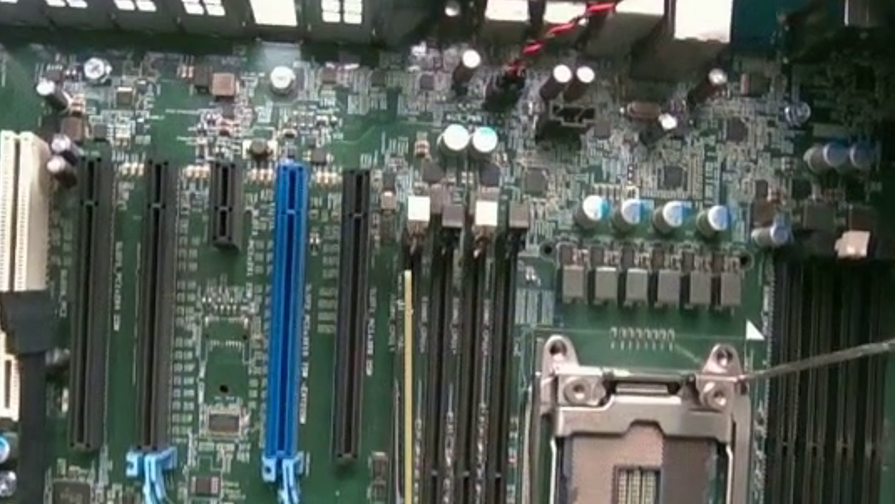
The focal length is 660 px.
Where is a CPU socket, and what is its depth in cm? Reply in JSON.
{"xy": [639, 486], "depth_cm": 21.7}
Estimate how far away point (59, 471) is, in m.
0.211
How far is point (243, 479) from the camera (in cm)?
21.3
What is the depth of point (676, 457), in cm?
21.6
